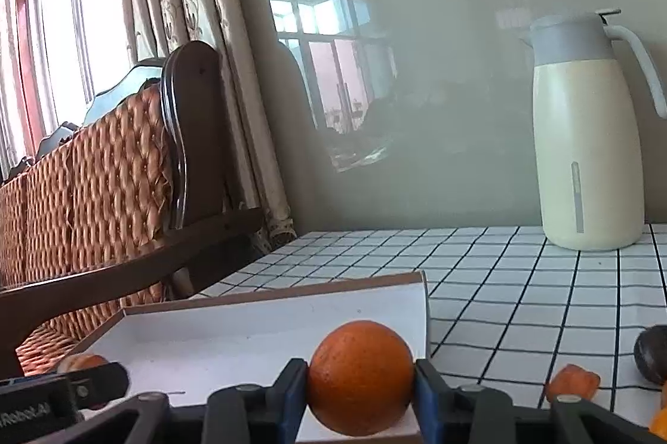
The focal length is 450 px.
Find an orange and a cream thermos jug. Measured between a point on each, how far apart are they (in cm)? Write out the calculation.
Orange: pixel (362, 369), depth ≈ 12.0 cm
Cream thermos jug: pixel (584, 118), depth ≈ 42.2 cm
Gap in the image plane ≈ 30.5 cm
Depth gap = 42.2 - 12.0 = 30.2 cm
Total distance = √(gap in the image plane² + depth gap²) = √(30.5² + 30.2²) = 42.9 cm
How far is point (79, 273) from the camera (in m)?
0.515
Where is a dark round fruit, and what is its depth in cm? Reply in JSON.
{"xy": [661, 352], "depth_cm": 23.1}
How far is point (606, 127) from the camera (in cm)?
41.7
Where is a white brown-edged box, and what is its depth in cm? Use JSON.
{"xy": [186, 350], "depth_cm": 42.8}
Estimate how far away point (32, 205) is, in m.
1.180
